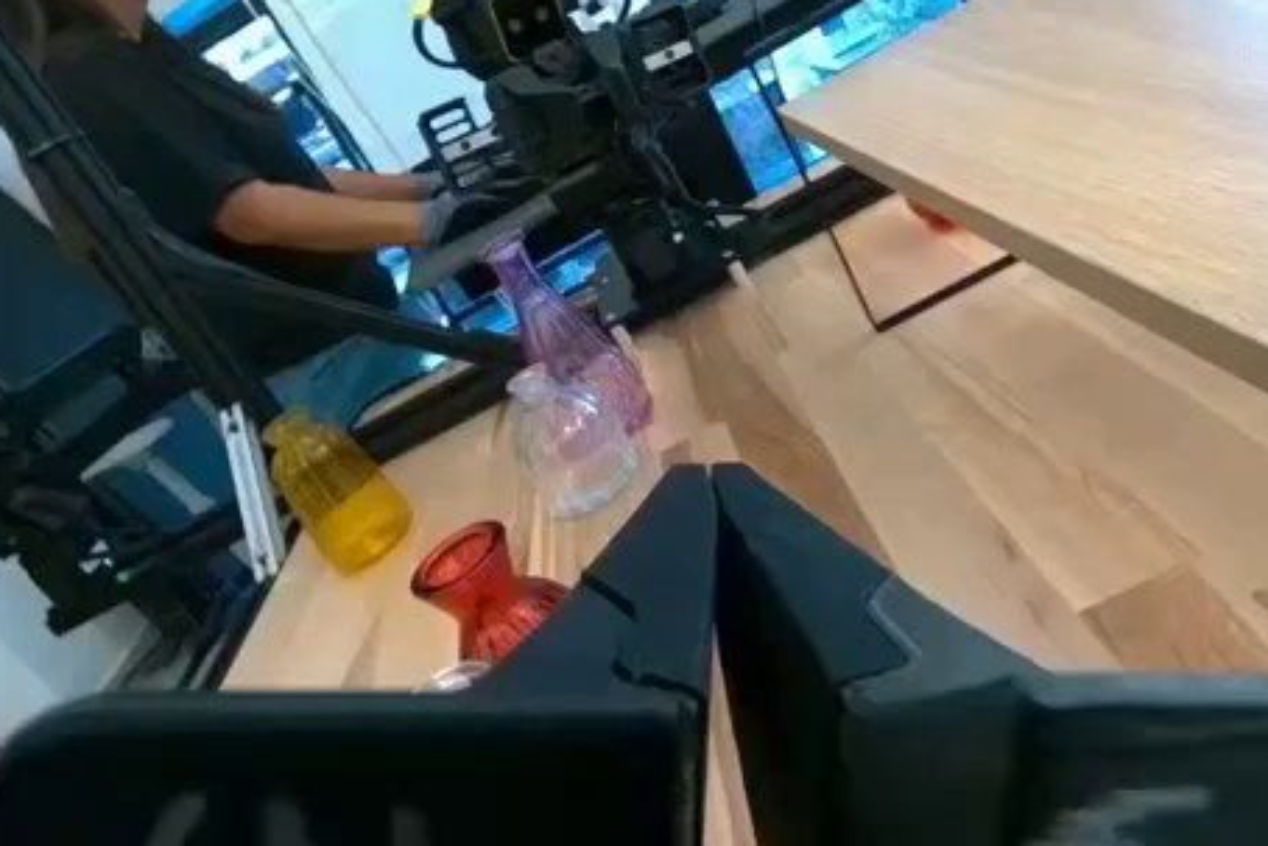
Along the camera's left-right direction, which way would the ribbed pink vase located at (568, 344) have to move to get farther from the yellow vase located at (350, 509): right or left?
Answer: Right.
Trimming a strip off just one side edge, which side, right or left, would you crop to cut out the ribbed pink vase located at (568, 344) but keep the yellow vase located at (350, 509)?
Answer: Right.
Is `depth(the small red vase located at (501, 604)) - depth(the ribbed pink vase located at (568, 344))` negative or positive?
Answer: Negative.
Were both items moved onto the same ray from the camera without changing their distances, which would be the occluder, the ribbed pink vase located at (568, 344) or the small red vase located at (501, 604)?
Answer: The small red vase.
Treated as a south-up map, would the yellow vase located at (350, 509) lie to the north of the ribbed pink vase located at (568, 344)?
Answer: Yes.
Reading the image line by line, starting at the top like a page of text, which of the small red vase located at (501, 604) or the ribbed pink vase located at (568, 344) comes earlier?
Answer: The ribbed pink vase.
